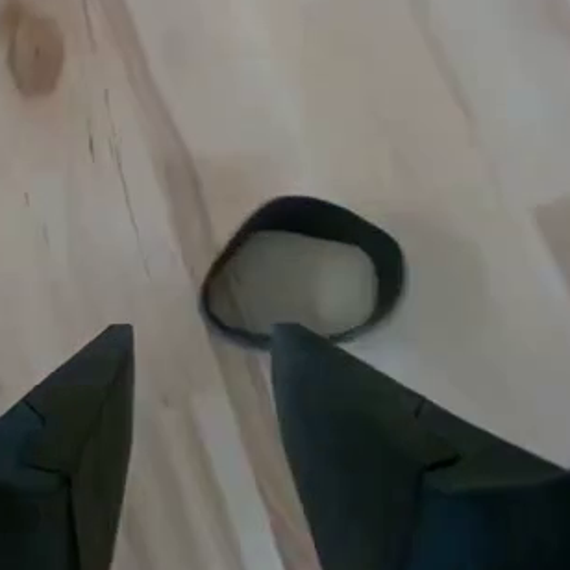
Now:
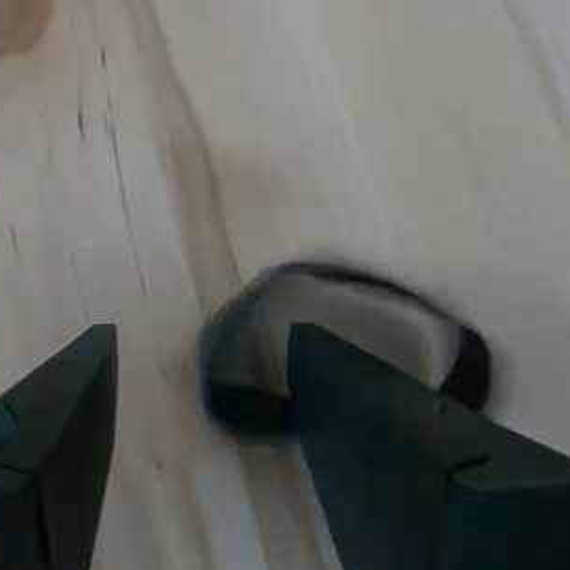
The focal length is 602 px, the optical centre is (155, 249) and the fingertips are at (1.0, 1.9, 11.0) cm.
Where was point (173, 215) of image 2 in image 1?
[167, 215]
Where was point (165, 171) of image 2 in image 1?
[159, 182]
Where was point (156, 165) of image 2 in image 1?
[151, 176]
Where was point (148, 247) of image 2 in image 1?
[150, 238]
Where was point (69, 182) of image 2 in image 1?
[86, 194]
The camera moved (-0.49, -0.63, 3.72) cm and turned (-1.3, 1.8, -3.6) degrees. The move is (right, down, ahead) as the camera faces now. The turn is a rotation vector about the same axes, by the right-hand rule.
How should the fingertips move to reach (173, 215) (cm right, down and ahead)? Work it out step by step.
Match in image 1: (167, 215)
Lens distortion: small
Without the rotation = (167, 215) rotated by (1.3, -1.8, 3.6) degrees = (151, 202)
Shift in x = 151 − 173 = -22 px
Pixels from centre = 151 − 155 = -4 px
Depth = (focal length × move right − pixels from centre × move ahead) / shift = (602 × (-0.49) − (-4) × 3.72) / (-22) = (-294.98 − (-14.88)) / (-22) = -280.1 / (-22) = 12.7 cm
Right of the camera = (x − centre x) × depth / focal length = (173 − 155) × 12.7 / 602 = 0.4 cm
Down from the camera = (y − centre y) × depth / focal length = (215 − 249) × 12.7 / 602 = -0.7 cm
From the fingertips = (right, down, depth) − fingertips = (0.4, -0.7, 12.7) − (1.0, 1.9, 11.0) = (-0.6, -2.6, 1.7) cm
Between the fingers? no
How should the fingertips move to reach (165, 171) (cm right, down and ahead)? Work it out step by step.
Match in image 1: (159, 182)
Lens distortion: small
Without the rotation = (159, 182) rotated by (1.3, -1.8, 3.6) degrees = (145, 168)
Shift in x = 145 − 165 = -20 px
Pixels from centre = 145 − 155 = -10 px
Depth = (focal length × move right − pixels from centre × move ahead) / shift = (602 × (-0.49) − (-10) × 3.72) / (-20) = (-294.98 − (-37.2)) / (-20) = -257.78 / (-20) = 12.9 cm
Right of the camera = (x − centre x) × depth / focal length = (165 − 155) × 12.9 / 602 = 0.2 cm
Down from the camera = (y − centre y) × depth / focal length = (171 − 249) × 12.9 / 602 = -1.7 cm
From the fingertips = (right, down, depth) − fingertips = (0.2, -1.7, 12.9) − (1.0, 1.9, 11.0) = (-0.8, -3.6, 1.9) cm
Between the fingers? no
